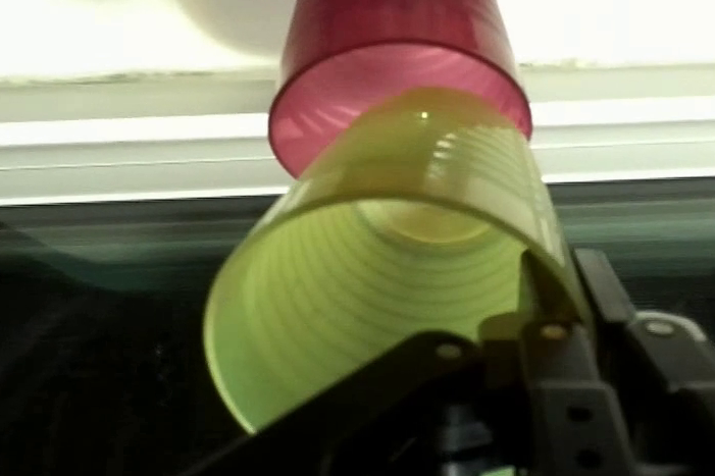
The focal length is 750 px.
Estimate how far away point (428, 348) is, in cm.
11.9
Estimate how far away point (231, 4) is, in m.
0.282
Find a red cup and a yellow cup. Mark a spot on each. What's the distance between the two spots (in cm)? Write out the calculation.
Red cup: at (397, 25), depth ≈ 19.3 cm
Yellow cup: at (382, 252), depth ≈ 20.8 cm
Difference across the image ≈ 5.9 cm
Depth difference = 20.8 − 19.3 = 1.5 cm
Total distance = √(difference across the image² + depth difference²) = √(5.9² + 1.5²) = 6.1 cm
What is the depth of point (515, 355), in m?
0.126
